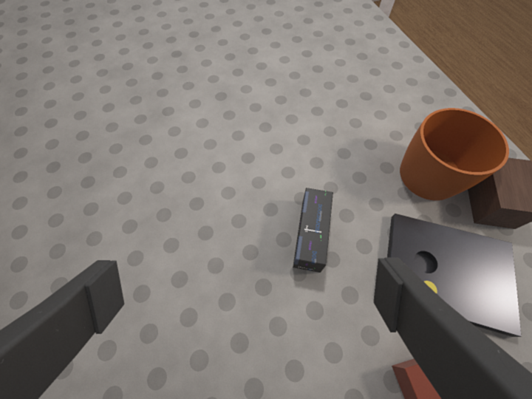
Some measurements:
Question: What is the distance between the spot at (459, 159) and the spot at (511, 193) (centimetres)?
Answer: 7.4

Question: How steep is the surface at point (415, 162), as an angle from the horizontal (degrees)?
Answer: 86

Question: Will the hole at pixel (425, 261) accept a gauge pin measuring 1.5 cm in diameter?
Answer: Yes

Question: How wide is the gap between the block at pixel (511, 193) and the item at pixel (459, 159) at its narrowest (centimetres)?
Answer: 0.3

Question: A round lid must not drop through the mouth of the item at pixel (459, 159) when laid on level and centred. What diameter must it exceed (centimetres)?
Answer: 8.6

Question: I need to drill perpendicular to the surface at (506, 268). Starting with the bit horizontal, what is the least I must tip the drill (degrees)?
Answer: 90

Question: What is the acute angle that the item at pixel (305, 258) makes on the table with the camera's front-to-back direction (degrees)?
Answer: 12

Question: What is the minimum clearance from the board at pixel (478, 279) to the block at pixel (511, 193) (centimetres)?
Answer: 2.0

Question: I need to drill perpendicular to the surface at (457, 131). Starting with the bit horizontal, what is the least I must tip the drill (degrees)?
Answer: 5

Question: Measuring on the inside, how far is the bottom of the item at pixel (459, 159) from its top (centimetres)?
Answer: 6.7

